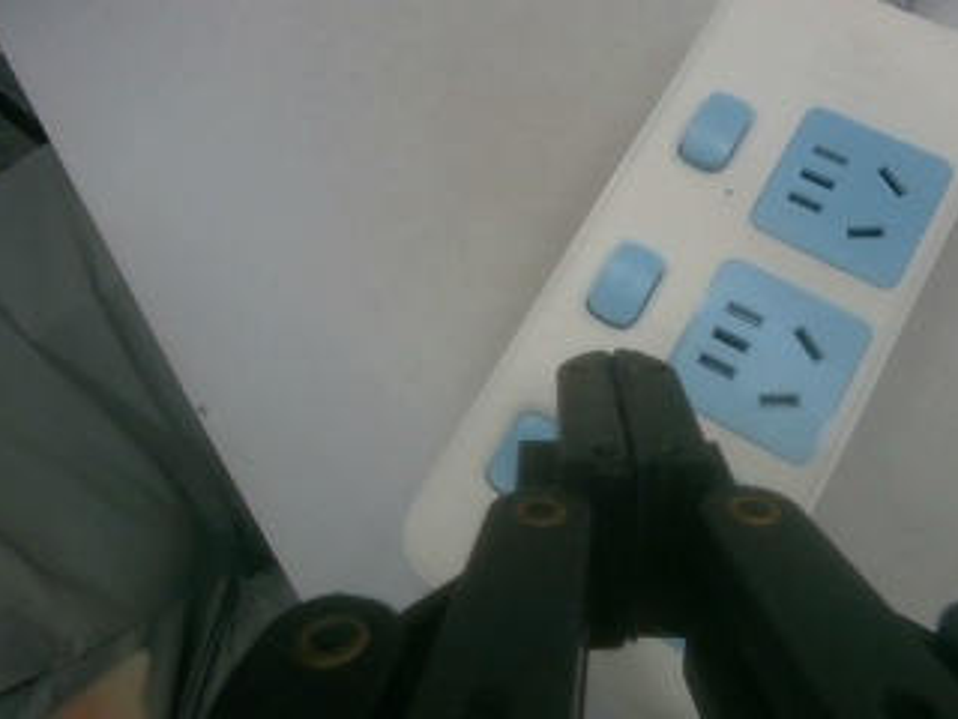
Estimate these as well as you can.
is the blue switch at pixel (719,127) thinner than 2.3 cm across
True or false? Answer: true
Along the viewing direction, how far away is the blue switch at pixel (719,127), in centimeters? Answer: 14.5 cm
